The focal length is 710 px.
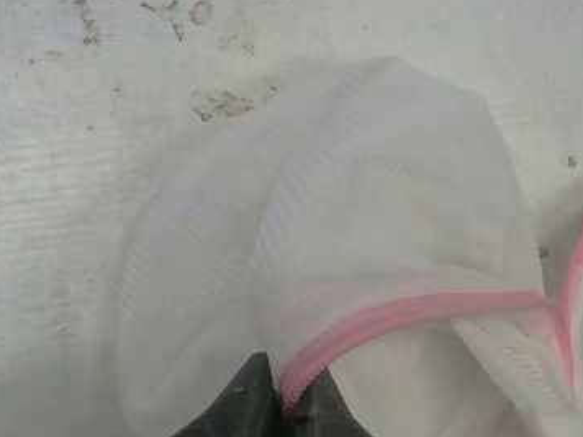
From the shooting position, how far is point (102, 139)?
9.35 inches

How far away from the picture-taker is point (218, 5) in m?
0.257

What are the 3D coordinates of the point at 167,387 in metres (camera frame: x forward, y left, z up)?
(0.230, 0.040, -0.056)

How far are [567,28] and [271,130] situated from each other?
0.152m

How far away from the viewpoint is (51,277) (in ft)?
0.745

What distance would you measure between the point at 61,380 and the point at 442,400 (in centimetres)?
12.1

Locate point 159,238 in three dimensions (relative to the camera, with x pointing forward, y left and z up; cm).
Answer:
(23.7, 4.3, -0.7)

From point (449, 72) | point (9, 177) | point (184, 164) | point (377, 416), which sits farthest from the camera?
point (449, 72)

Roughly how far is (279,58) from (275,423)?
0.174 meters

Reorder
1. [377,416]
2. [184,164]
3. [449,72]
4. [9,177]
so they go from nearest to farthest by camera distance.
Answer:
[377,416], [9,177], [184,164], [449,72]

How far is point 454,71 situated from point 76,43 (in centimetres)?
14.6

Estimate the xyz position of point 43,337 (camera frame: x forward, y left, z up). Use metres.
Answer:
(0.224, 0.078, -0.038)

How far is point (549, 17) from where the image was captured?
1.025 ft

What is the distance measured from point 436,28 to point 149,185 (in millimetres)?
133

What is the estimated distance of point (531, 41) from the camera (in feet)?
1.009

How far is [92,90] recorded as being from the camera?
238 millimetres

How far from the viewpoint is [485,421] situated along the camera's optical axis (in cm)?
21.8

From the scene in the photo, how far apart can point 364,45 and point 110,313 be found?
0.452 ft

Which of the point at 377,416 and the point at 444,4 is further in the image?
the point at 444,4

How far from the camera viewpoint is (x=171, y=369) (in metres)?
0.231

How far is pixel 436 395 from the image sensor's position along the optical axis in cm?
21.2

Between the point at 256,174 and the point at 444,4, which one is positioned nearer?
the point at 256,174

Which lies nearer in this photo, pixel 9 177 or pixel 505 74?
pixel 9 177
